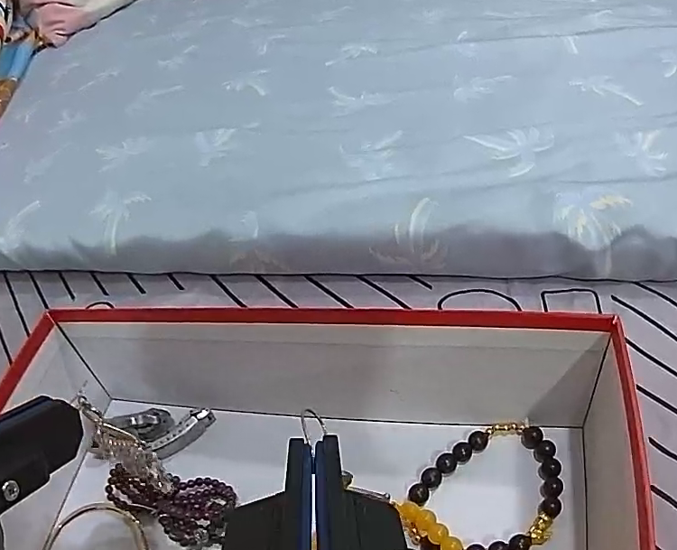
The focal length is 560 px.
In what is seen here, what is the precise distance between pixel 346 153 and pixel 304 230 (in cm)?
7.0

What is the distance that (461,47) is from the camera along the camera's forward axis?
0.419 m

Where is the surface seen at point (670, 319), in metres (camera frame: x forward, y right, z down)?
(0.236, 0.160, 0.018)

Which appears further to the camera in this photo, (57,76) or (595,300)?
(57,76)

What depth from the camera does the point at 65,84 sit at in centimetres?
53.3

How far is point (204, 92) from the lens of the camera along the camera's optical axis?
1.395ft

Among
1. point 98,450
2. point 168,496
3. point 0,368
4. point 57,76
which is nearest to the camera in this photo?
point 168,496

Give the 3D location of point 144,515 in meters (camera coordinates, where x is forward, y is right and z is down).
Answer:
(0.209, -0.081, 0.100)

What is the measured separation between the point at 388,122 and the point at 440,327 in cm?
19.4

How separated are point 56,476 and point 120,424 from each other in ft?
0.132

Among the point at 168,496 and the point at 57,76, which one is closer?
the point at 168,496

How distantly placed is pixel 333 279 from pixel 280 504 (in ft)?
0.667

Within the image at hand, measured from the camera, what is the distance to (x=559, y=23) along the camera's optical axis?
0.446 meters

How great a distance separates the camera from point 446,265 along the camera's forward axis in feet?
0.878

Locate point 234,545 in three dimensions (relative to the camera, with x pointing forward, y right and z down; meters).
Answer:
(0.084, -0.017, 0.044)

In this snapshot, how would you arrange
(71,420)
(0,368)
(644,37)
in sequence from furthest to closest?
(644,37) → (0,368) → (71,420)

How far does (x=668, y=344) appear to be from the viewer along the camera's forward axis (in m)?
0.226

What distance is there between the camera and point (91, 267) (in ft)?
1.048

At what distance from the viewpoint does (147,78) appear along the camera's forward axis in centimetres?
48.2

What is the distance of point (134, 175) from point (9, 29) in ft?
1.769

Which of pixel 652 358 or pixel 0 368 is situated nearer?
pixel 652 358

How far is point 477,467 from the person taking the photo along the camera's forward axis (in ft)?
0.669

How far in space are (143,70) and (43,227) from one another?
0.793 ft
